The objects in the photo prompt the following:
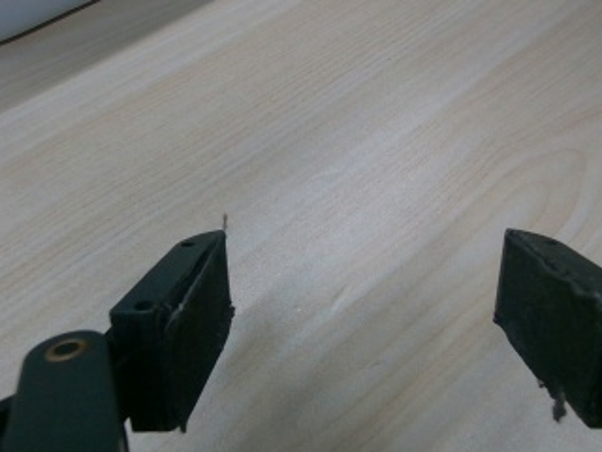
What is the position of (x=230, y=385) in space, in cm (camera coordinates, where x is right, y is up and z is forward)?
(-1.9, -4.4, 11.4)

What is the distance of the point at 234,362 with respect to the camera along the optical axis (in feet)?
0.381

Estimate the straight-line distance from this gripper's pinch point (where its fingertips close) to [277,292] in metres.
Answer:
0.031

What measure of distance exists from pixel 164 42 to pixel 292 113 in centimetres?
6.4

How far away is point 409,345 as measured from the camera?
11.7cm

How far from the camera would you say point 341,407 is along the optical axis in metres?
0.111

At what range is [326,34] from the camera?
0.561ft

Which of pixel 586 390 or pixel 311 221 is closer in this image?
pixel 586 390

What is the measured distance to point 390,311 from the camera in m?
0.121

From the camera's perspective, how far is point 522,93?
0.157m

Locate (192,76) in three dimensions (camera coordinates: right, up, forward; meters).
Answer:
(-0.042, 0.058, 0.162)

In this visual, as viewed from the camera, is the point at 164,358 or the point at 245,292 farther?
the point at 245,292

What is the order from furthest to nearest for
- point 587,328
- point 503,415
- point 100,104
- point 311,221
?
1. point 100,104
2. point 311,221
3. point 503,415
4. point 587,328

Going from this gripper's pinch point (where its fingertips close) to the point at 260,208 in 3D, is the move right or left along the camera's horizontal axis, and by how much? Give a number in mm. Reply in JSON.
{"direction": "left", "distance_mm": 32}

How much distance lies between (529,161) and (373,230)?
66 millimetres

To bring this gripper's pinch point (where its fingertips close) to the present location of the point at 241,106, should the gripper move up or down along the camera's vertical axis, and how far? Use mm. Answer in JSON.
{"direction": "up", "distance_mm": 52}

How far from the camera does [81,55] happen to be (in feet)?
0.548

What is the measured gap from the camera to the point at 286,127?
15.1 centimetres

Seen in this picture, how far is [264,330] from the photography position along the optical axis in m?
0.120

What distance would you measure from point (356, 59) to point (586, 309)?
0.133 meters

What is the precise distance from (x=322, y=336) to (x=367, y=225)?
39mm

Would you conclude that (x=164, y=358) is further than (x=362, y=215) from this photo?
No

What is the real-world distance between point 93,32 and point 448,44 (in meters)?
0.147

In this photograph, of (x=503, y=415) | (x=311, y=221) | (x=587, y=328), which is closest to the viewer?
(x=587, y=328)

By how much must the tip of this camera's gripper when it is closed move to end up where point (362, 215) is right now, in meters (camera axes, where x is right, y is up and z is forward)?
(0.002, 0.011, 0.023)

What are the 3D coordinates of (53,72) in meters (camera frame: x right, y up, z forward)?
(-0.094, 0.059, 0.163)

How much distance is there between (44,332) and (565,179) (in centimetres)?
17.5
